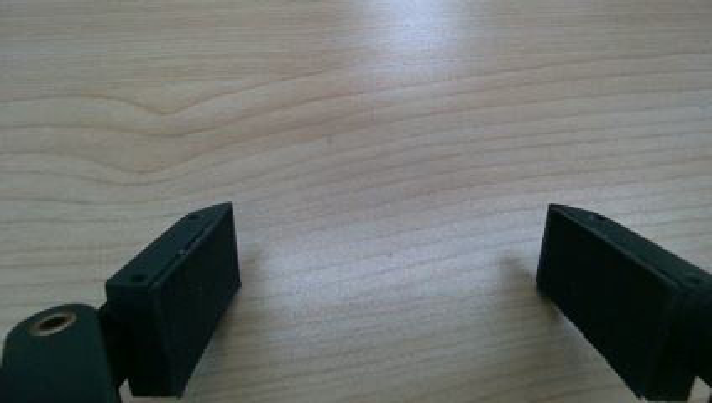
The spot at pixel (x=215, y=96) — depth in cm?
13.2

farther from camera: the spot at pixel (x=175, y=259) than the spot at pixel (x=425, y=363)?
No.

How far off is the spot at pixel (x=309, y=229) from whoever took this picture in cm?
10.8

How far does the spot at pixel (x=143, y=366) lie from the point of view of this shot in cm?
6.4

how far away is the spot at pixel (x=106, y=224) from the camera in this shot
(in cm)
10.9

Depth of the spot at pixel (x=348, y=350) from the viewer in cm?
9.3

